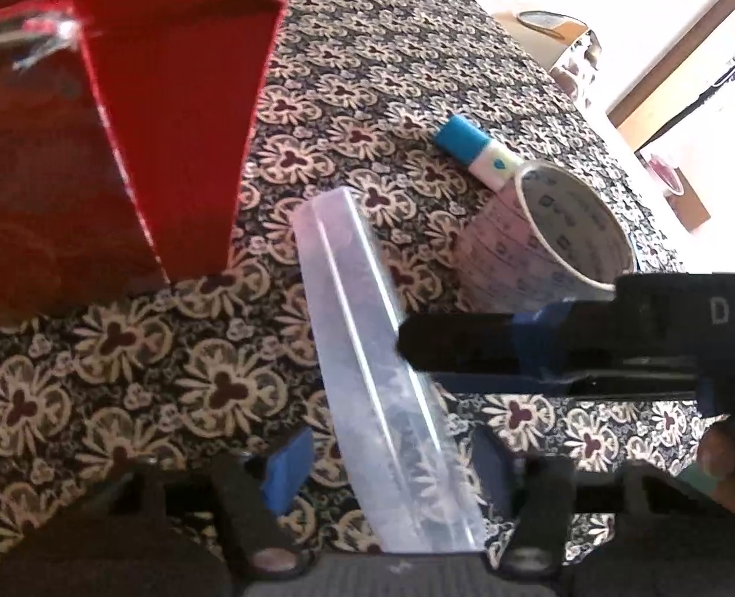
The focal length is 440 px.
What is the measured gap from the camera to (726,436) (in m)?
0.098

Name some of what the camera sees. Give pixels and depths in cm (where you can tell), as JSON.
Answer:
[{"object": "clear frosted plastic case", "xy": [366, 360]}, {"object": "blue cap", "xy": [475, 150], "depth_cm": 25.9}, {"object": "red box", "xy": [98, 144], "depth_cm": 9.6}, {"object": "counter", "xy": [98, 360], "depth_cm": 14.3}]

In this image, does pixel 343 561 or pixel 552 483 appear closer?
pixel 343 561

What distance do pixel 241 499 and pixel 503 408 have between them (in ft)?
0.486

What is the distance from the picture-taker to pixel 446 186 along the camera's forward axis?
0.845 ft

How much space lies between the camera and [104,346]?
0.481 ft

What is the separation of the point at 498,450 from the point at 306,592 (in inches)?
2.56

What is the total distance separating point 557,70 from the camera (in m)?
0.573

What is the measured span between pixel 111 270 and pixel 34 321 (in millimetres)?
45

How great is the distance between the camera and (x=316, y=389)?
0.170 meters

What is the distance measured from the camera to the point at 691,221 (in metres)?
1.971

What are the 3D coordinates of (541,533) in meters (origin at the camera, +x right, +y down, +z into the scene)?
(0.029, 0.039, 0.061)

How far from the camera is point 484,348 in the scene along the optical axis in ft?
0.370

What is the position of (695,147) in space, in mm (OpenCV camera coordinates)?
(1784, -885, 1797)

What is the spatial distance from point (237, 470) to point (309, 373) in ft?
0.277

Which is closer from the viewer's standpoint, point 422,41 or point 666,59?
point 422,41

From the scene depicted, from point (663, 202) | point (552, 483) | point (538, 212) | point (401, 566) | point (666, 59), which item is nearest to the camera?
point (401, 566)

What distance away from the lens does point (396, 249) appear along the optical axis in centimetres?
21.9
